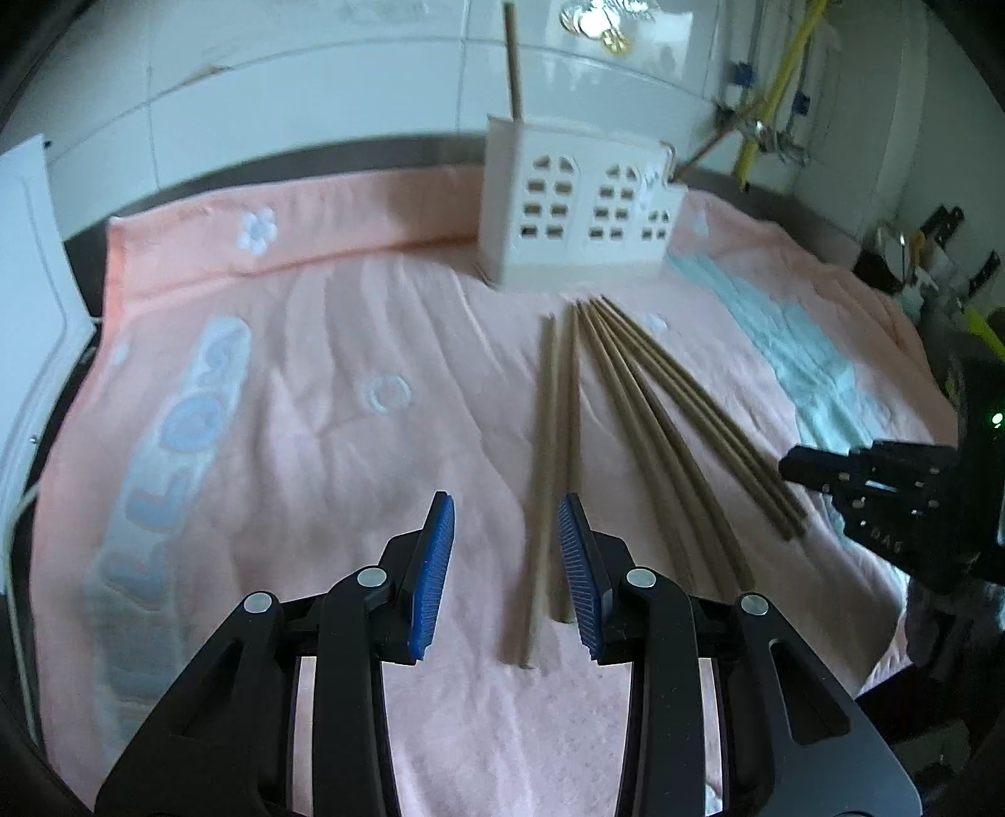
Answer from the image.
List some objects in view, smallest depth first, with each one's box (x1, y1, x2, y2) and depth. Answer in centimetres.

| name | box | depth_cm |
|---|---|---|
| wooden chopstick | [627, 359, 756, 592] | 15.7 |
| wooden chopstick | [520, 315, 560, 668] | 16.8 |
| wooden chopstick | [578, 304, 697, 592] | 18.4 |
| wooden chopstick | [599, 299, 806, 540] | 19.8 |
| wooden chopstick | [550, 305, 581, 623] | 22.0 |
| wooden chopstick | [587, 304, 738, 600] | 22.5 |
| white plastic basket | [479, 118, 687, 290] | 27.2 |
| white plastic panel | [459, 43, 705, 156] | 33.4 |

